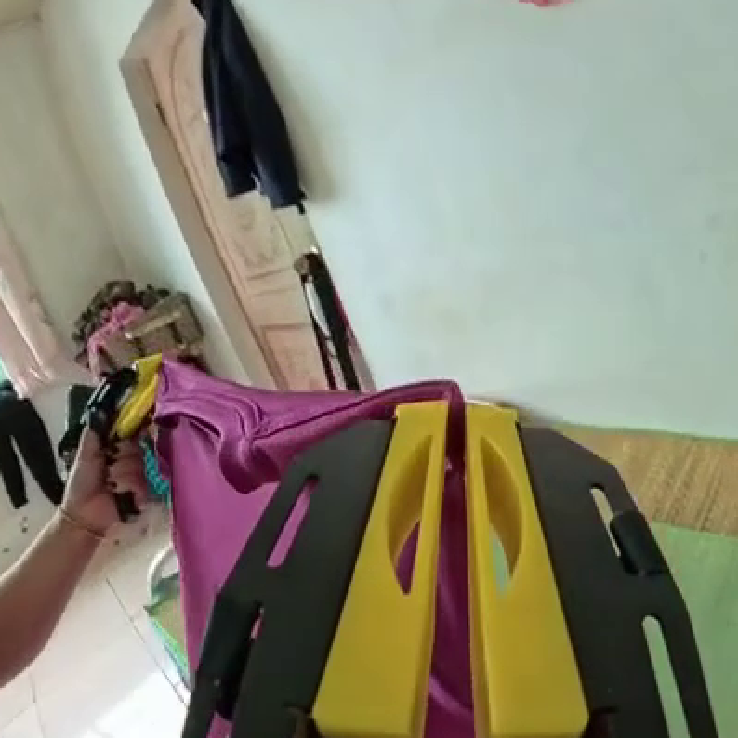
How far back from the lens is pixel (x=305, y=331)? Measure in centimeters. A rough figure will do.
It's 267 centimeters away.
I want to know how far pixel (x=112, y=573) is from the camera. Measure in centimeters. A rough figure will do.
Around 334 centimeters.
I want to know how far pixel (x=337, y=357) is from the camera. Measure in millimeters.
2320 millimeters or so.
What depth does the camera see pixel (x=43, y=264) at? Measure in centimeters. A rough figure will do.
Estimated at 364 centimeters.
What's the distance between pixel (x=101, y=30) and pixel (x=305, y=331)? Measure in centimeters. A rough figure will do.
Approximately 223 centimeters.
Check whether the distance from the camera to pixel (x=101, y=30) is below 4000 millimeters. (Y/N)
Y
